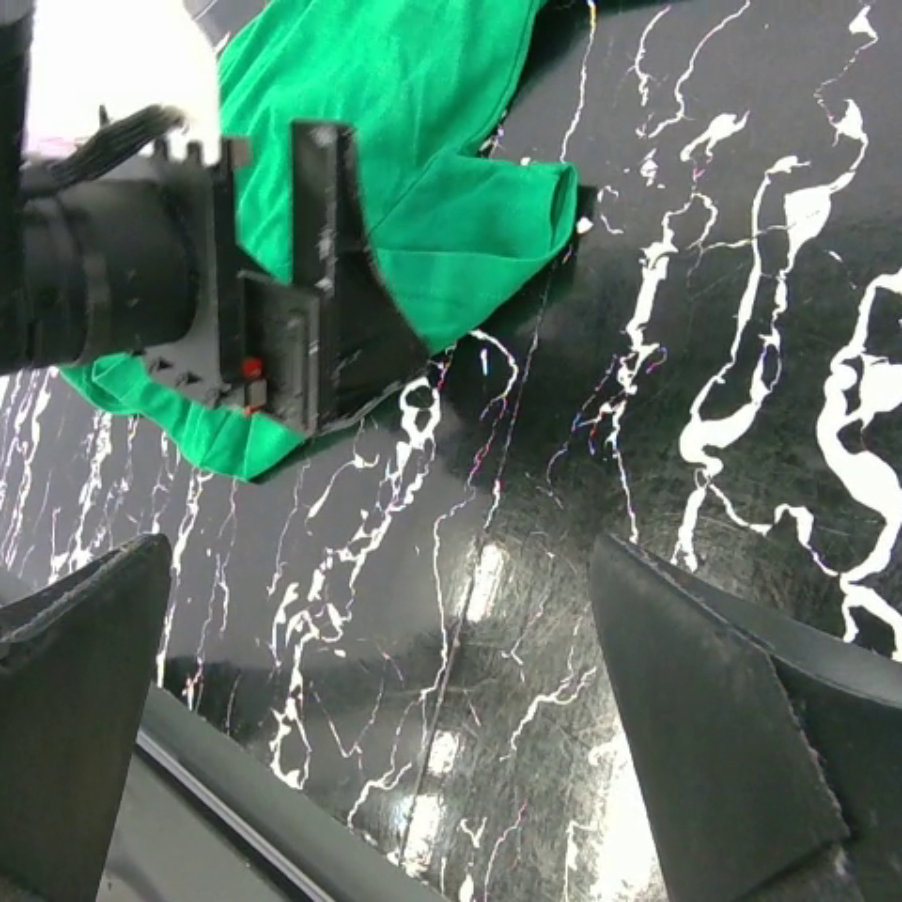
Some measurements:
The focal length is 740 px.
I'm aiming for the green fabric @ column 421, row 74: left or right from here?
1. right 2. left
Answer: 1
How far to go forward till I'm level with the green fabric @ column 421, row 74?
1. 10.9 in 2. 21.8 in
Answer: 1
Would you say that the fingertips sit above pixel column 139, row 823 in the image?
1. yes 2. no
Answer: 1
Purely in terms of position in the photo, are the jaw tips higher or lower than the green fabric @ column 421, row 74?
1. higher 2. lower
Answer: 2
